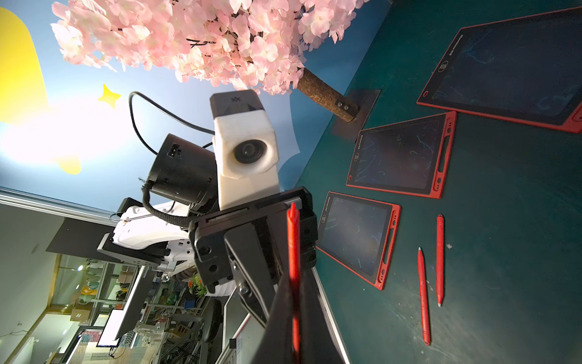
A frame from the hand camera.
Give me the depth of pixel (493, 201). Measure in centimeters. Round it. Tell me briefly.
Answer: Depth: 27 centimeters.
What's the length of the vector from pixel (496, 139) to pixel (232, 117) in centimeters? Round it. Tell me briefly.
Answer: 36 centimeters
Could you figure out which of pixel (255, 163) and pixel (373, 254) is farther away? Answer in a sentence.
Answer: My answer is pixel (373, 254).
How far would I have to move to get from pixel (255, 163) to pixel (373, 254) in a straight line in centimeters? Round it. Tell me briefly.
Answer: About 35 centimeters.
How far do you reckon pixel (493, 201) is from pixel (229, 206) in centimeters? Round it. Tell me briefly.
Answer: Estimated: 33 centimeters.
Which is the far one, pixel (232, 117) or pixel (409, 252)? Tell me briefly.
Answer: Pixel (409, 252), I'd say.
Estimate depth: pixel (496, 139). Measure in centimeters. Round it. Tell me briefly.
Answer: Roughly 29 centimeters from the viewpoint.
